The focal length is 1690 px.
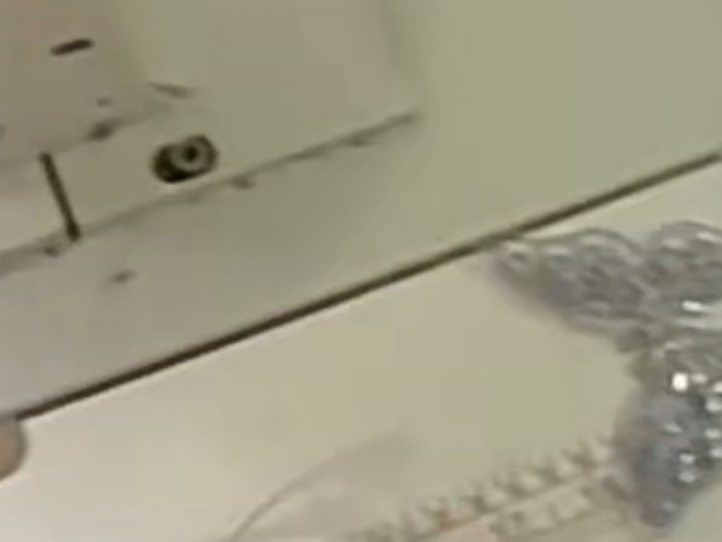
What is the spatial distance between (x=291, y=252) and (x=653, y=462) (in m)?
0.111

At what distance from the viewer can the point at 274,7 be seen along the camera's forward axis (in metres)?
0.478

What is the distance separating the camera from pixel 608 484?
43.2 centimetres

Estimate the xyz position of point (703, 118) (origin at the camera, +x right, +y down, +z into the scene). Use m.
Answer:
(0.097, -0.043, 0.486)

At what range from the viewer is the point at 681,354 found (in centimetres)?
44.4

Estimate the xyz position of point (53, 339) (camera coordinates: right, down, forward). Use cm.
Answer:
(-8.1, 1.8, 44.5)

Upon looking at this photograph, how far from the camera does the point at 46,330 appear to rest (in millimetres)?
445

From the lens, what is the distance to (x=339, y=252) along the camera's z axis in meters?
0.457

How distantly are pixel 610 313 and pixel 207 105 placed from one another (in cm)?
12.3

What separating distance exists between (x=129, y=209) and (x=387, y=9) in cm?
9.3

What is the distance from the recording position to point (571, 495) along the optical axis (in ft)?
1.419

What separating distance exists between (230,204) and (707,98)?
0.459 ft

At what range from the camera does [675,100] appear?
1.597 feet

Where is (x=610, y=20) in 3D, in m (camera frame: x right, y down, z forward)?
(0.072, -0.071, 0.492)

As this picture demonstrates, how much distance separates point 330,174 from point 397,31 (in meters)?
0.047

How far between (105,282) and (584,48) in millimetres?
152

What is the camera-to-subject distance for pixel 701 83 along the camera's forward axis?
488 millimetres

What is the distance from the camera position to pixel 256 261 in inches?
17.93
